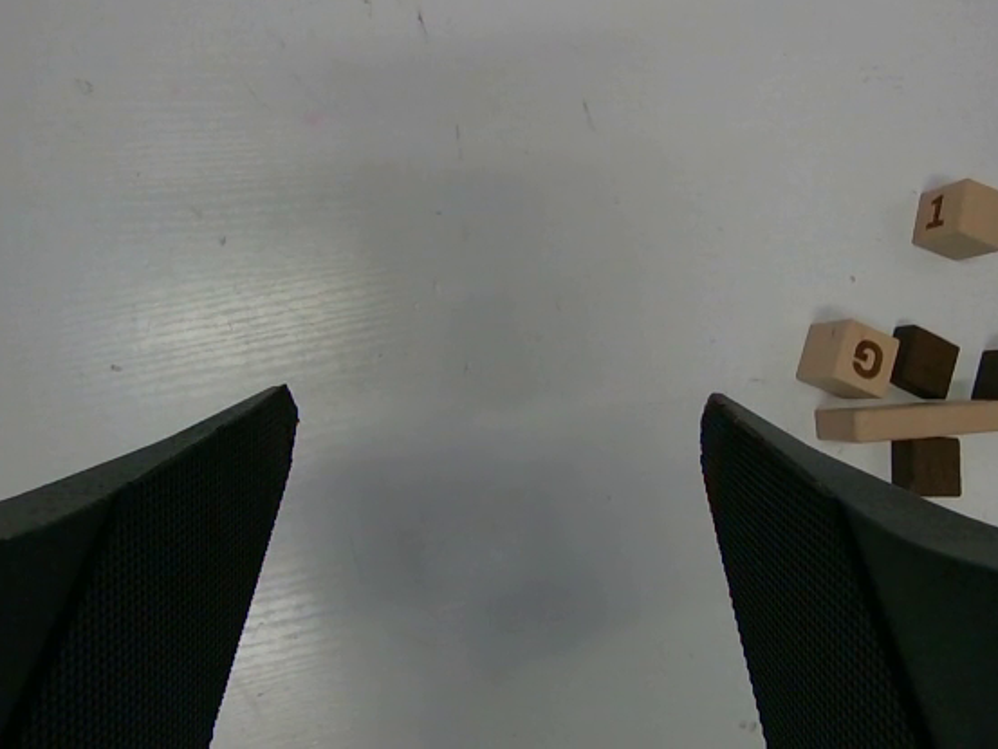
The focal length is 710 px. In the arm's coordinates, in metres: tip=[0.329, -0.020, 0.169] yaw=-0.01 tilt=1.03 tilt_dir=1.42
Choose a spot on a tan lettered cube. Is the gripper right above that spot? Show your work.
Tan lettered cube: at (850, 356)
Spot straight below the gripper: (425, 410)
Offset right in the image: about 0.191 m
Offset up in the image: about 0.027 m
Image right, in the arm's axes = (cos(yaw), sin(yaw)) = (cos(-0.01), sin(-0.01)) = (1.000, -0.010)
Image up, in the arm's axes = (-sin(yaw), cos(yaw)) = (0.010, 1.000)
Move = offset right * image right + offset up * image up = 0.191 * (1.000, -0.010) + 0.027 * (0.010, 1.000) = (0.191, 0.025) m
Goal = tip + move = (0.329, -0.020) + (0.191, 0.025) = (0.520, 0.005) m
Length of the move = sqrt(0.191^2 + 0.025^2) = 0.193 m
Lined up (within 0.02 m)? 0.193 >= 0.02, so no
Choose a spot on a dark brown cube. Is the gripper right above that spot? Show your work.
Dark brown cube: at (926, 356)
Spot straight below the gripper: (425, 410)
Offset right in the image: about 0.246 m
Offset up in the image: about 0.030 m
Image right, in the arm's axes = (cos(yaw), sin(yaw)) = (cos(-0.01), sin(-0.01)) = (1.000, -0.010)
Image up, in the arm's axes = (-sin(yaw), cos(yaw)) = (0.010, 1.000)
Move = offset right * image right + offset up * image up = 0.246 * (1.000, -0.010) + 0.030 * (0.010, 1.000) = (0.246, 0.028) m
Goal = tip + move = (0.329, -0.020) + (0.246, 0.028) = (0.575, 0.008) m
Length of the move = sqrt(0.246^2 + 0.028^2) = 0.248 m
Lined up (within 0.02 m)? 0.248 >= 0.02, so no
